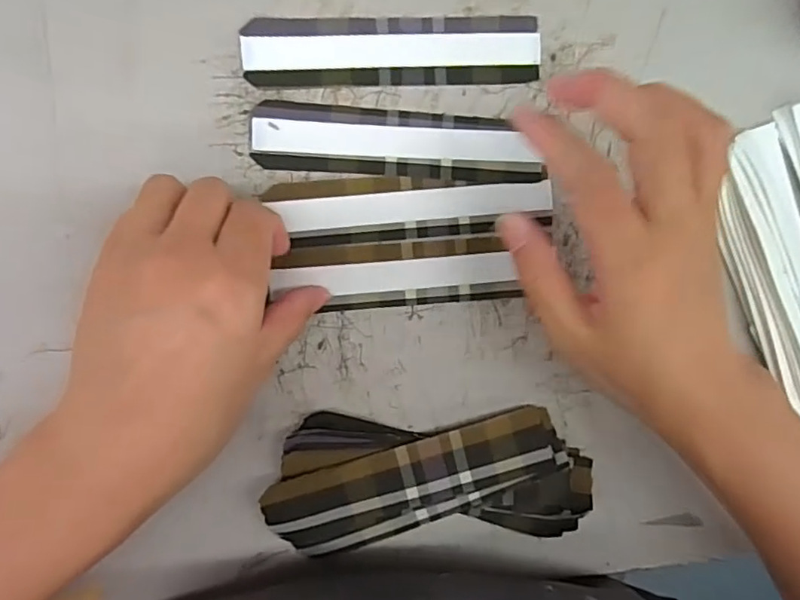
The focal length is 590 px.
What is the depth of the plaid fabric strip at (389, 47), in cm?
28.6
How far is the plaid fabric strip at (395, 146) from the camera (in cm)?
28.8
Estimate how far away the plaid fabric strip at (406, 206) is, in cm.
29.3
